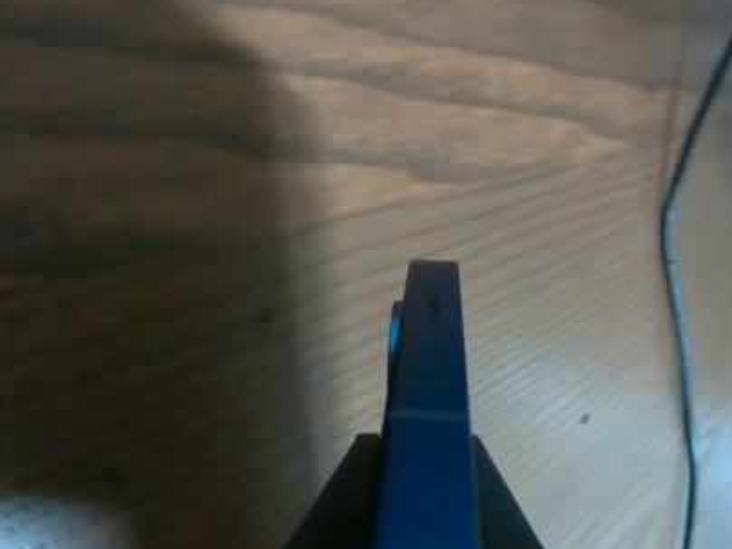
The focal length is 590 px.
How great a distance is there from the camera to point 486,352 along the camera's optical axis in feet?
0.568

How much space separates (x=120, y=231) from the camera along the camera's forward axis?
10.2cm

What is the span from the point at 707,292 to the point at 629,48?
150 mm

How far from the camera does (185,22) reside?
10.5cm

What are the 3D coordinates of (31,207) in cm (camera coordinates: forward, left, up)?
(9.4, 5.0, 1.0)

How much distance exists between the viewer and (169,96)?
105 mm

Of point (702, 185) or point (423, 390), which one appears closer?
point (423, 390)

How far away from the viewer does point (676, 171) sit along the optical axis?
0.250m

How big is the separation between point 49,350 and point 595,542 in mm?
225

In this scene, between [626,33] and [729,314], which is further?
[729,314]

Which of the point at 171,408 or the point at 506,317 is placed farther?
the point at 506,317

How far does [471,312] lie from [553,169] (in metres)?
0.057

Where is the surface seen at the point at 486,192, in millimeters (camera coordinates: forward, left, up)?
(164, -34, 23)

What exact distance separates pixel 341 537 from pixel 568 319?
158 millimetres

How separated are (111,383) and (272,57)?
67 millimetres

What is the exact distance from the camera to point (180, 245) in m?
0.109

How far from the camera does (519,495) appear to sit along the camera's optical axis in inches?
7.68

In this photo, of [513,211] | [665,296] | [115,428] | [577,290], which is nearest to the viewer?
[115,428]

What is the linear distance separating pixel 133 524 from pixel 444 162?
10.5 centimetres

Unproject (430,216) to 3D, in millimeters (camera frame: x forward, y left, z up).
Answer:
(150, -17, 15)

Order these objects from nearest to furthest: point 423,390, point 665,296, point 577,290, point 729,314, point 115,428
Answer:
point 423,390 < point 115,428 < point 577,290 < point 665,296 < point 729,314

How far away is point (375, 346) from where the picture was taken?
0.473ft

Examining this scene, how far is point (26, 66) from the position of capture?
9.1 cm
